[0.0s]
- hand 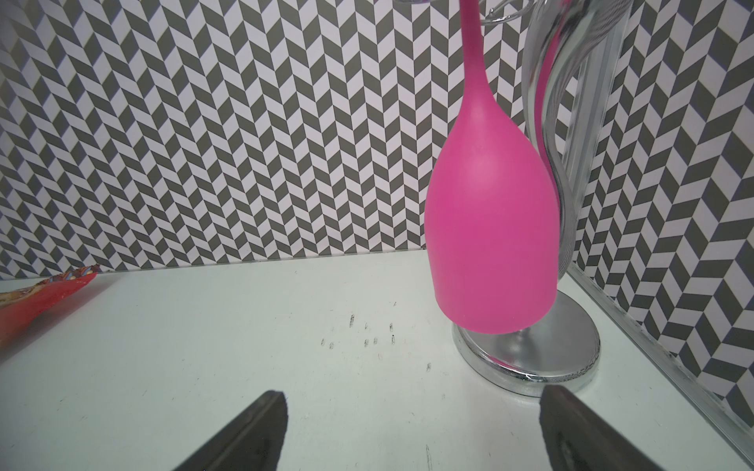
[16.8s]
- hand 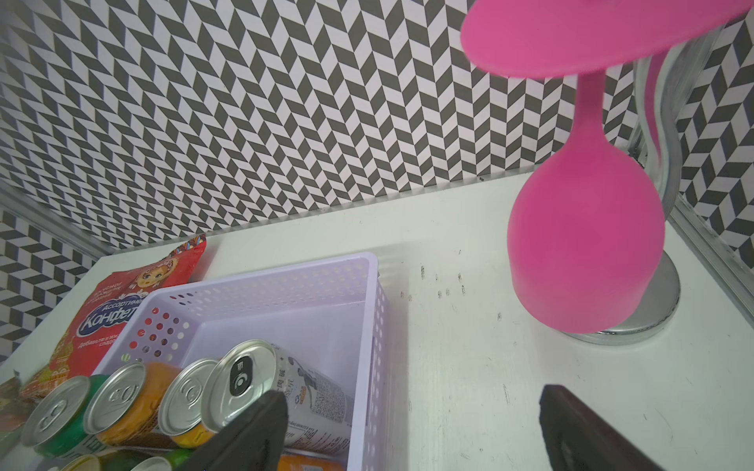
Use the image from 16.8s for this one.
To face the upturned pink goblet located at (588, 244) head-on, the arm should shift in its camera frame up.
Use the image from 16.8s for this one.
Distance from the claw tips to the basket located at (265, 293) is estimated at 32 centimeters.
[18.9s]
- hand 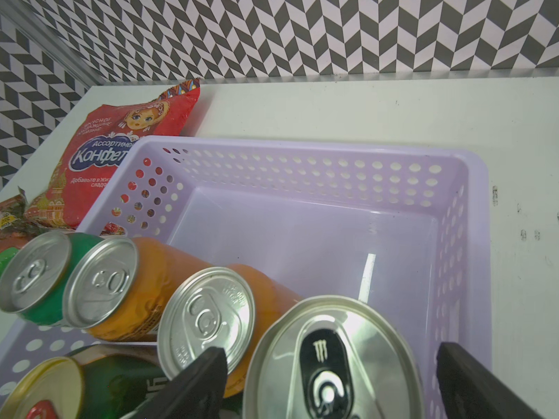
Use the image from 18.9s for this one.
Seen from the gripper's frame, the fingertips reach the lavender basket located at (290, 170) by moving 3 centimeters to the left, 2 centimeters up and 16 centimeters forward.
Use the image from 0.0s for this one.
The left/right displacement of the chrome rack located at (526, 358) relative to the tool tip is 12 centimeters to the right.
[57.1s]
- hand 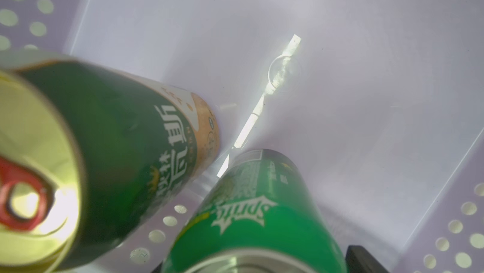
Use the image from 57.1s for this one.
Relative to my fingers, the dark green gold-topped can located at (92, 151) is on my left.
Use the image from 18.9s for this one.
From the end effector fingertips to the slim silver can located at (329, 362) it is 2 centimeters.
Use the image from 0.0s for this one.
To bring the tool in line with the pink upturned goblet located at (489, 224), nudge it right.
